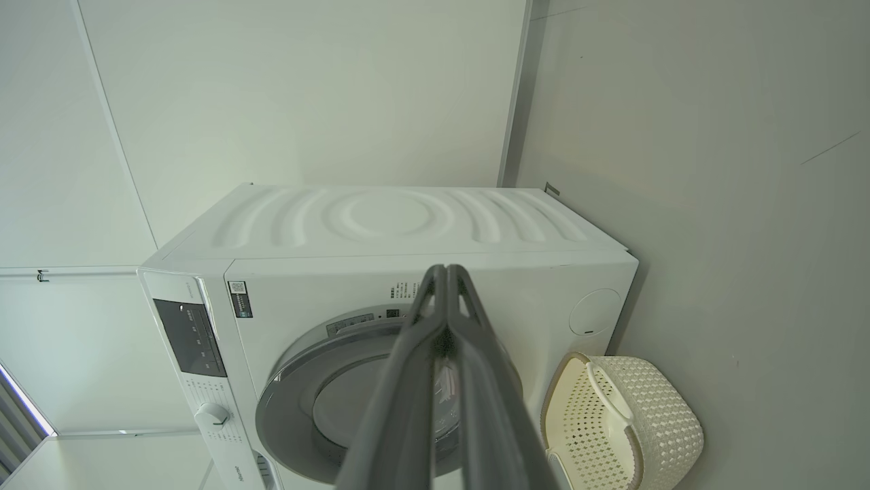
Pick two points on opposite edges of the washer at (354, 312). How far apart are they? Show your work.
Physical size ≈ 73.3 cm
Opposite edges: (176, 372), (601, 231)
Apparent size = √((601 − 176)² + (372 − 231)²) = 448 px
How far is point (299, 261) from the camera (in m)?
0.472
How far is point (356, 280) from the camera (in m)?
0.470
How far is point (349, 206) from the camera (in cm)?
61.4
